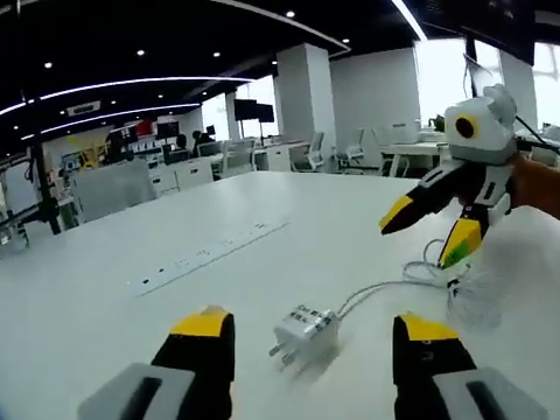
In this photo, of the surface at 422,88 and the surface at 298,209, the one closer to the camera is the surface at 298,209.
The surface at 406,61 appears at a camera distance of 3.64 m.
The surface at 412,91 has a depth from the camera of 3.80 m.
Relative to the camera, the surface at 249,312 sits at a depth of 0.24 m.
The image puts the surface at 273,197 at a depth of 0.68 m.
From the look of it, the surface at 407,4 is 1.95 m from the camera.
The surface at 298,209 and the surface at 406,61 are 4.82 m apart.
